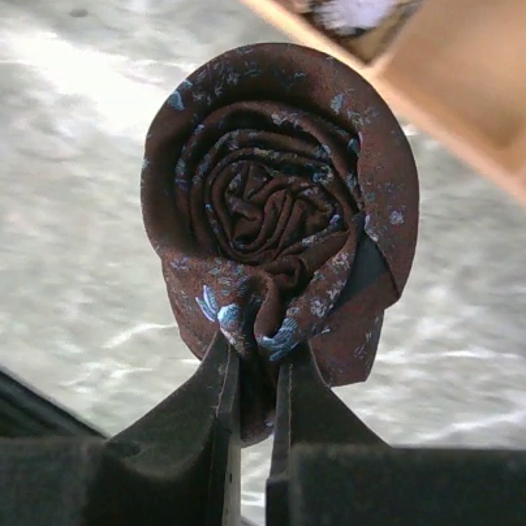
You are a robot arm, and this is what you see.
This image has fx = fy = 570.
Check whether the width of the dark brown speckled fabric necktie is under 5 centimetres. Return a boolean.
false
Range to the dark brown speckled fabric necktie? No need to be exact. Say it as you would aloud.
thirteen centimetres
